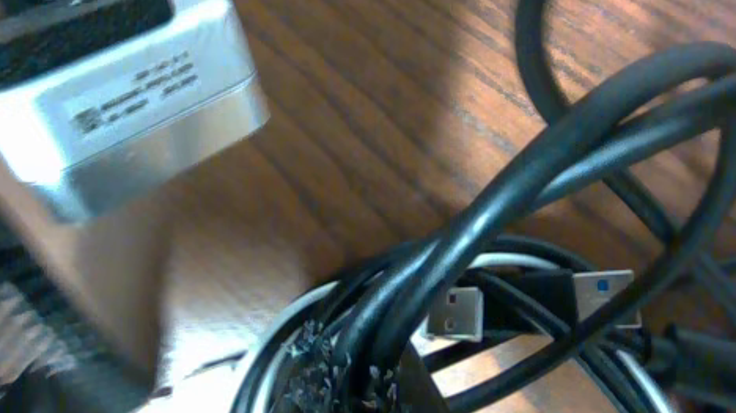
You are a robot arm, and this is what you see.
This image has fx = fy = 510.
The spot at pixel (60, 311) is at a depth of 0.136 meters.
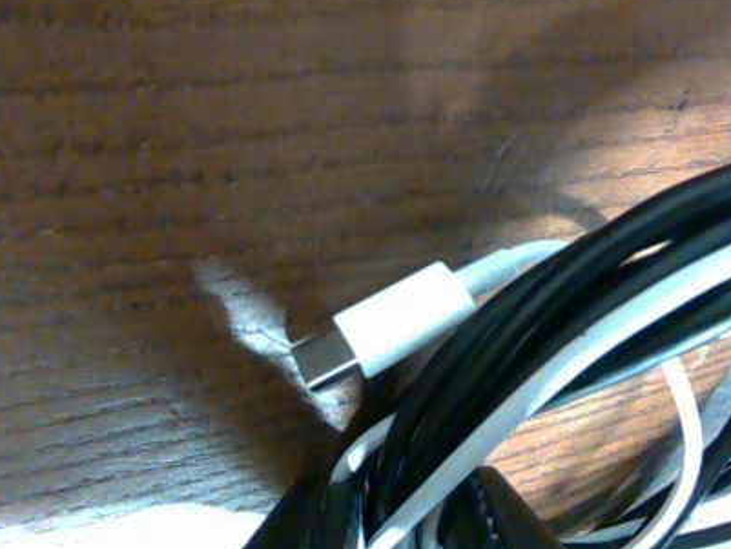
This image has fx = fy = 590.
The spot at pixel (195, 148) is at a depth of 0.062 meters.
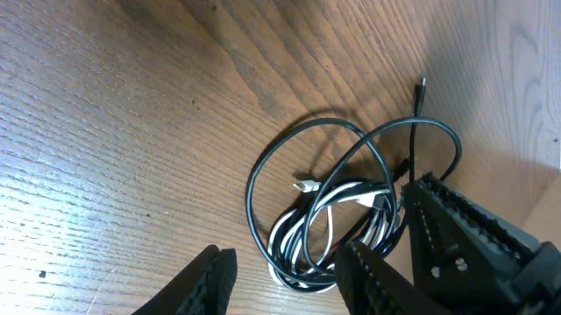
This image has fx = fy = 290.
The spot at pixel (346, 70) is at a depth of 0.205 meters.
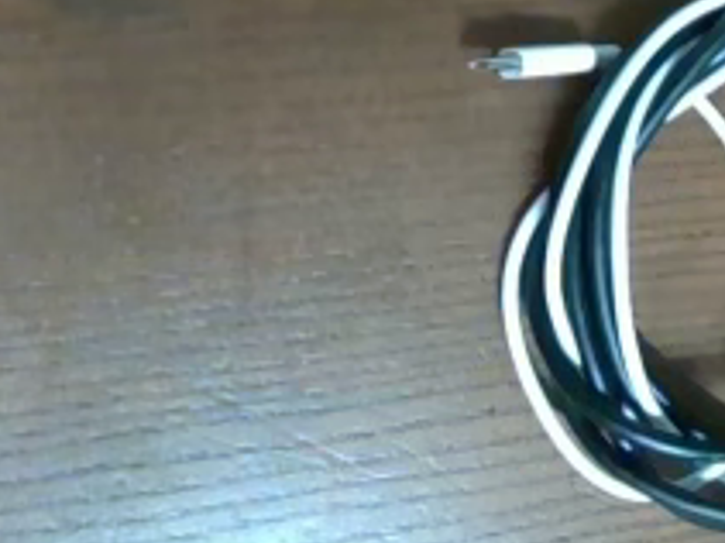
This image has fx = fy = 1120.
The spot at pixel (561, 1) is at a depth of 0.220 meters.
